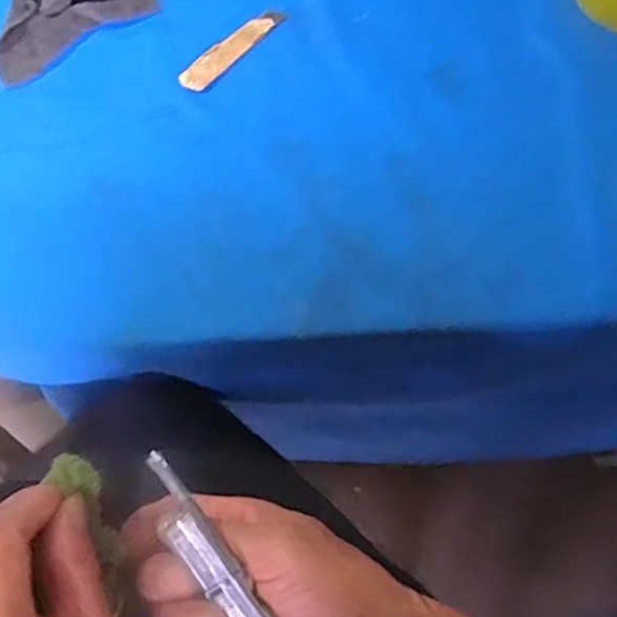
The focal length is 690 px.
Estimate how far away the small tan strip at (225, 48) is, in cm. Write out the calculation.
Edges: (185, 89), (271, 11)
True size: about 9.6 cm
Size in pixels = sqrt((271 - 185)^2 + (89 - 11)^2) = 116 px
Distance from the camera = focal length * true size / size in pixels = 690 * 9.6 / 116 = 57.1 cm
